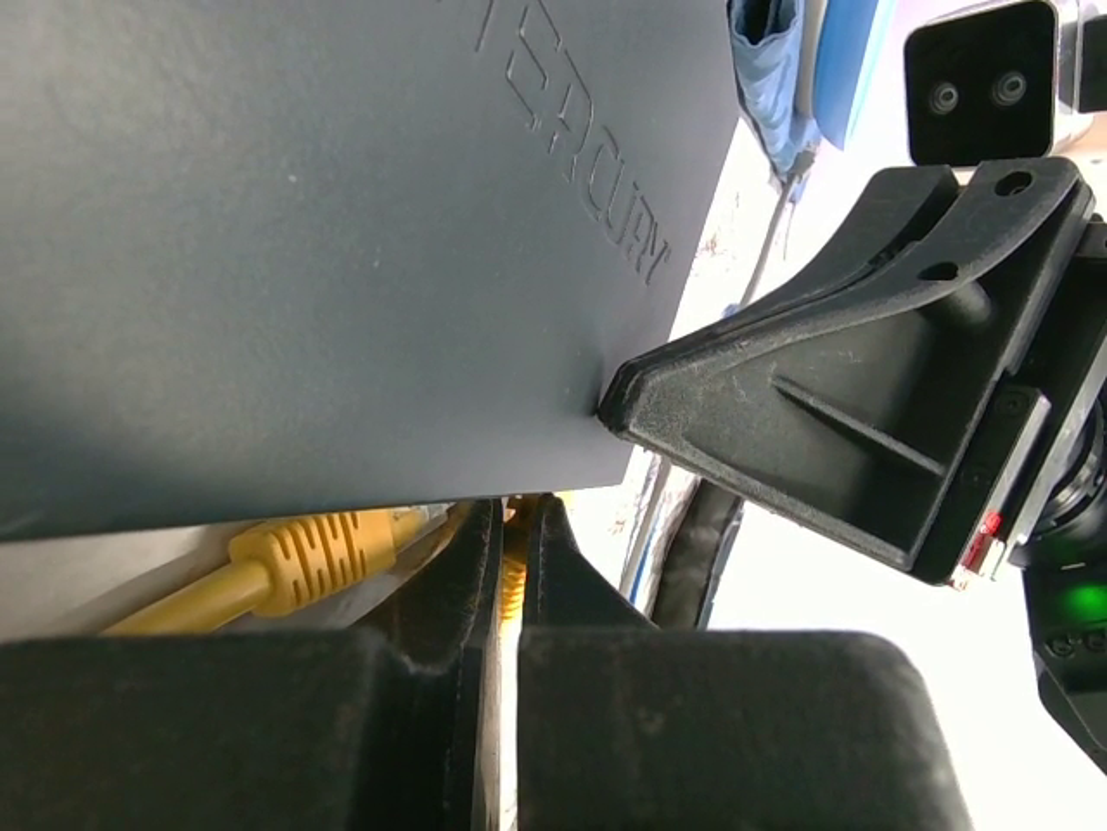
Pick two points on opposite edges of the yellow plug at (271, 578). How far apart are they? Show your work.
True size ≈ 1.1 cm
Edge pixels: (250, 530), (286, 613)
Size in pixels = √((286 − 250)² + (613 − 530)²) = 90 px
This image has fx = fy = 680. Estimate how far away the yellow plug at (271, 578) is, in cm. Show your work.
Distance from the camera = focal length × true size ÷ size in pixels = 680 × 1.1 ÷ 90 = 8.3 cm
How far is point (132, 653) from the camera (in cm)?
3.3
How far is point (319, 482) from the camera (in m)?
0.058
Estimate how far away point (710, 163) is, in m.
0.156
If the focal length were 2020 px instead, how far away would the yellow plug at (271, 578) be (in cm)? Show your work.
Distance from the camera = focal length × true size ÷ size in pixels = 2020 × 1.1 ÷ 90 = 24.7 cm
